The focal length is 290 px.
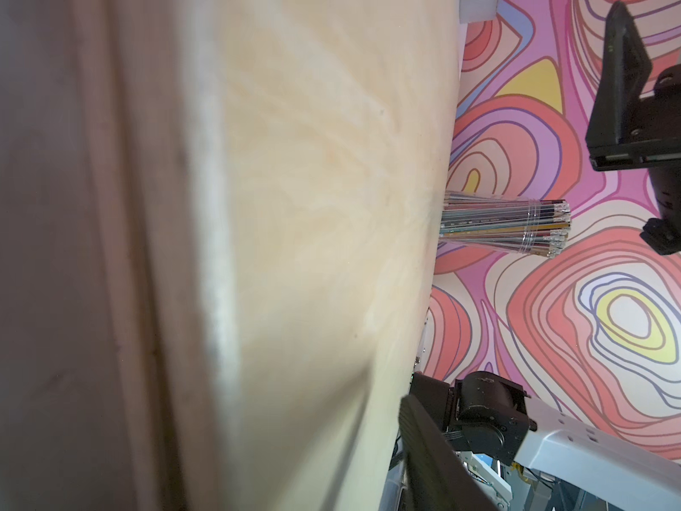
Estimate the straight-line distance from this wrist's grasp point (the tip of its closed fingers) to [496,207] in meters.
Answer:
0.444

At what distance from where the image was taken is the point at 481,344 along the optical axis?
2.123ft

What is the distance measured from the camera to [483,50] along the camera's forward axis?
0.547m

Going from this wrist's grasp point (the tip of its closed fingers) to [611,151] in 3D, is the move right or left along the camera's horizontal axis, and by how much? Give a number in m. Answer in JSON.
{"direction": "right", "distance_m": 0.207}

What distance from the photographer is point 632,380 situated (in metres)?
0.546

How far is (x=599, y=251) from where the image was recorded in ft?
1.733

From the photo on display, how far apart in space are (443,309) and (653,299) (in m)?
0.354

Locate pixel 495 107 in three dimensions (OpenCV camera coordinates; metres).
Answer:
(0.302, -0.271, 0.554)

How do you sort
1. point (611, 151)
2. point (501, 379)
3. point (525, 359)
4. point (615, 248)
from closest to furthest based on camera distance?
point (611, 151), point (501, 379), point (615, 248), point (525, 359)

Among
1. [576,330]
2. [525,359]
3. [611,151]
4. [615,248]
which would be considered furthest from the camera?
[525,359]

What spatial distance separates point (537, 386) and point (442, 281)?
0.281 m

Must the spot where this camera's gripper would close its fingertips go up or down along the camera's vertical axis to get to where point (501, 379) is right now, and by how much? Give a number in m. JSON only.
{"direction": "down", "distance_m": 0.101}

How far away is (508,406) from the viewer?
33.5cm

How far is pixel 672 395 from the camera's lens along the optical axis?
20.74 inches

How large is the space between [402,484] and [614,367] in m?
0.458

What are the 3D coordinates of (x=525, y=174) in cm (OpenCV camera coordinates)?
(35.7, -14.7, 55.3)

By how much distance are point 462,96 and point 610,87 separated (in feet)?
1.401

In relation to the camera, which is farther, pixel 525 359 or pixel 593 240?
pixel 525 359

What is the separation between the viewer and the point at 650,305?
51.3 centimetres

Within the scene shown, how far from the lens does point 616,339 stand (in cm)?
54.4

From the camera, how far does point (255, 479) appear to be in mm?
66

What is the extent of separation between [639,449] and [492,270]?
0.333 meters

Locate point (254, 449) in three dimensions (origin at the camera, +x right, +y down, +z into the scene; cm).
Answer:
(-1.9, 4.1, 6.5)

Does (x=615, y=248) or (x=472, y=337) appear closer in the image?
(x=615, y=248)

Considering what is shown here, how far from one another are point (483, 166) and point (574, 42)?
0.226 metres

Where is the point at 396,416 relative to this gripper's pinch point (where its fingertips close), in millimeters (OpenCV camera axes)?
(52, 89, 169)

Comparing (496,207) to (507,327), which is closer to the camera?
(496,207)
